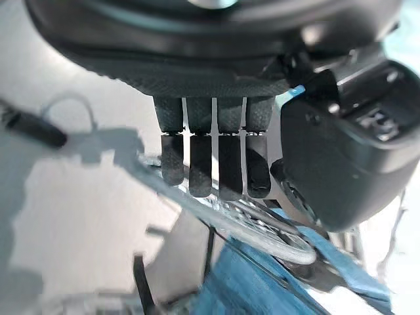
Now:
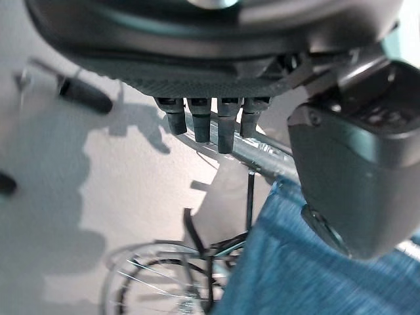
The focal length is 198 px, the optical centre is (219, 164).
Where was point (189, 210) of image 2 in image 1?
[141, 257]
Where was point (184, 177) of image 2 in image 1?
[140, 220]
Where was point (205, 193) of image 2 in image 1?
[161, 239]
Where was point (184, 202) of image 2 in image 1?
[135, 248]
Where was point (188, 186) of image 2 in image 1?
[142, 230]
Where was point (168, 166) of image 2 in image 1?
[123, 207]
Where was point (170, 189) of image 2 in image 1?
[122, 232]
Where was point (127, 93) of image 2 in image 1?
[89, 129]
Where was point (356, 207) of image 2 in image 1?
on the gripper
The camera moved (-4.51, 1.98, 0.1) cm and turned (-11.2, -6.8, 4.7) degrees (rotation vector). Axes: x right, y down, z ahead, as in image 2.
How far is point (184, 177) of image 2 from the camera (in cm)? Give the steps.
Match in image 1: (140, 220)
Lens distortion: small
Without the rotation = (140, 220) rotated by (11.2, 6.8, -4.7) degrees = (171, 183)
Parallax in x = 171 − 184 = -13 px
Pixels from centre = 171 − 219 = -48 px
Depth = (focal length × move right − pixels from centre × move ahead) / parallax = (198 × (-4.51) − (-48) × 0.1) / (-13) = (-892.98 − (-4.8)) / (-13) = -888.18 / (-13) = 68.3 cm
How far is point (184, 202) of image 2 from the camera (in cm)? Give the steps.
Match in image 1: (135, 248)
Lens distortion: small
Without the rotation = (135, 248) rotated by (11.2, 6.8, -4.7) degrees = (171, 208)
Parallax in x = 171 − 184 = -13 px
Pixels from centre = 171 − 219 = -48 px
Depth = (focal length × move right − pixels from centre × move ahead) / parallax = (198 × (-4.51) − (-48) × 0.1) / (-13) = (-892.98 − (-4.8)) / (-13) = -888.18 / (-13) = 68.3 cm
